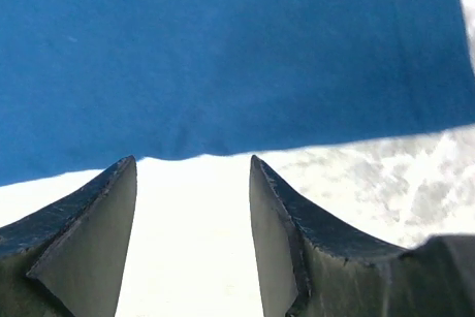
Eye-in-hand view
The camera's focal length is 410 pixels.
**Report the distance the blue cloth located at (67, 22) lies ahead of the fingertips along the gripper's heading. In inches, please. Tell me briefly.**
Approx. 3.8 inches.

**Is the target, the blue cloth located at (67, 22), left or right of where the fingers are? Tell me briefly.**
The blue cloth located at (67, 22)? left.

